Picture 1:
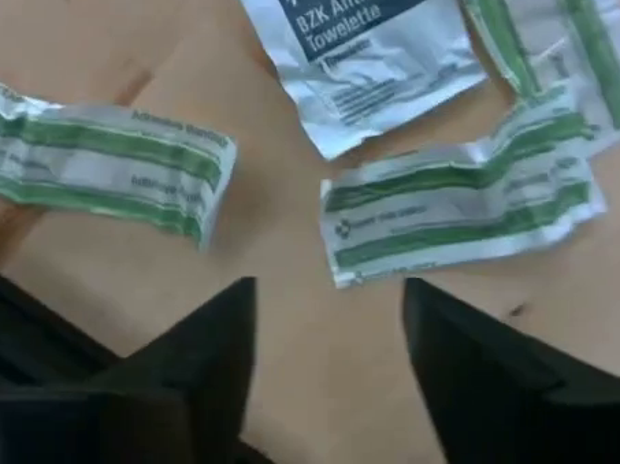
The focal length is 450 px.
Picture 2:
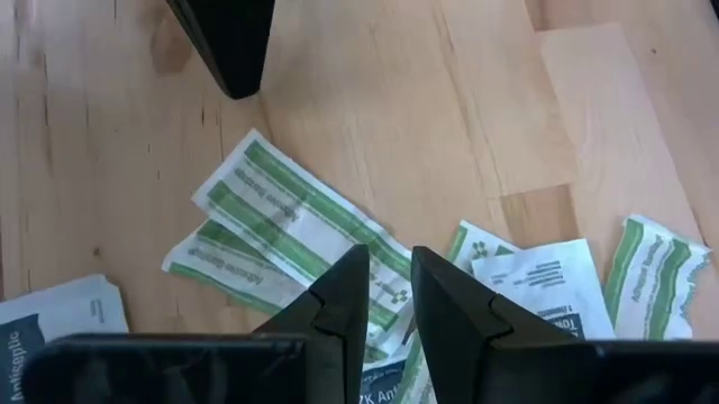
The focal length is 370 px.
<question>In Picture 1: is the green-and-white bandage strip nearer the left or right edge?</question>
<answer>left</answer>
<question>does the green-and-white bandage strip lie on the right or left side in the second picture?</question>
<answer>right</answer>
